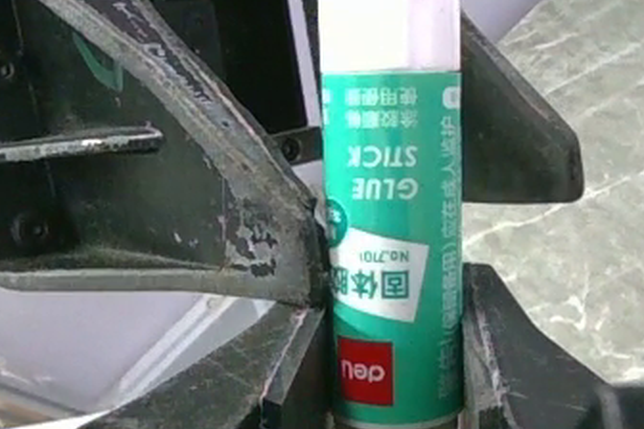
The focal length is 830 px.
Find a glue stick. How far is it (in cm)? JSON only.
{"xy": [388, 20], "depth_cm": 10.9}
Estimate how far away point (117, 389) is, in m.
0.764
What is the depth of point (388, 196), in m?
0.112
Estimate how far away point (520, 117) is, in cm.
15.3
